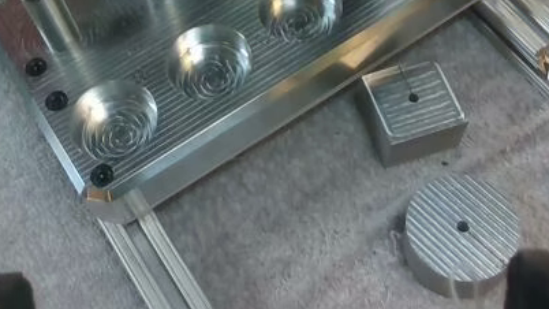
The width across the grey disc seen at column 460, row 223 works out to 1.9 in.
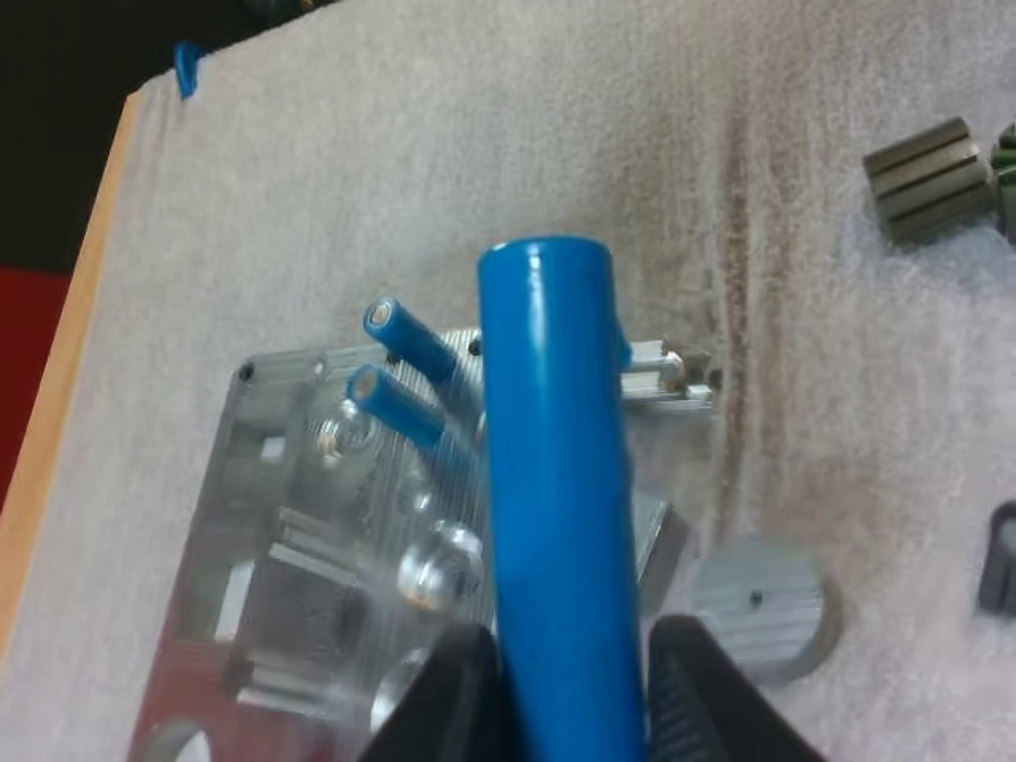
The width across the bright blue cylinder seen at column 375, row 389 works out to 0.7 in.
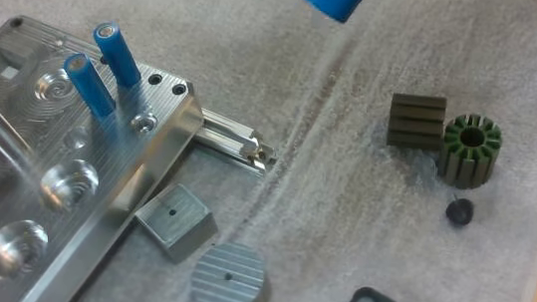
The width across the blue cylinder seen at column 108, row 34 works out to 0.7 in.
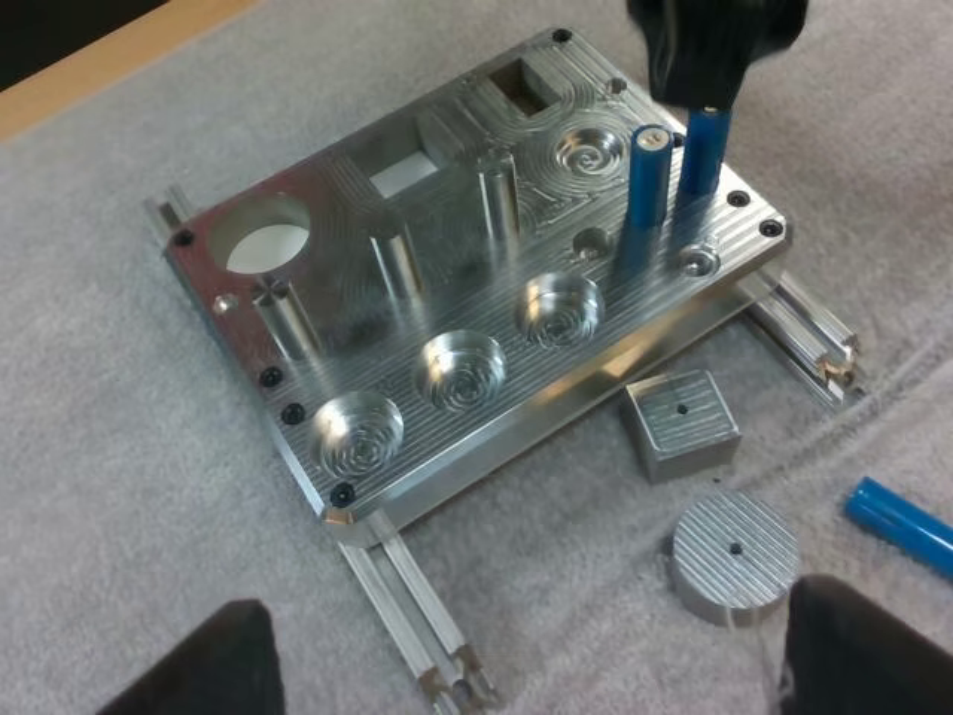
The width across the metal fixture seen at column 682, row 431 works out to 1.8 in.
